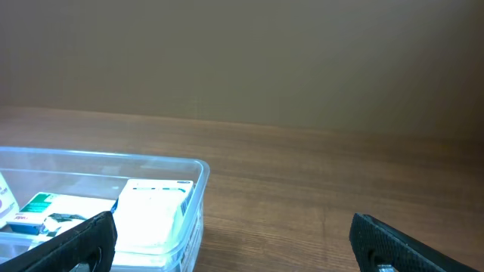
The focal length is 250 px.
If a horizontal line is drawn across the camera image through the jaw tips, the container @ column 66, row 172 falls above it.
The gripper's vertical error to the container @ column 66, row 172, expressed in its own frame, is 10.3 centimetres down.
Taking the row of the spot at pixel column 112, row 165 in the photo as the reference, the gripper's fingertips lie below it.
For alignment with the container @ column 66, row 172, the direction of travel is left.
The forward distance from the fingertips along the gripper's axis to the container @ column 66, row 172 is 19.2 centimetres.
